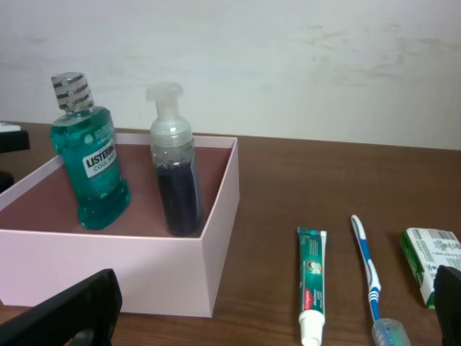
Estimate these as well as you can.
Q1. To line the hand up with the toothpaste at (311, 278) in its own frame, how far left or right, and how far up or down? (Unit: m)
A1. 0.039 right and 0.141 down

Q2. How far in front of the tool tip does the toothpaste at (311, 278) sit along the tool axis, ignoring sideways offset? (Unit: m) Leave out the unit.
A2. 0.153

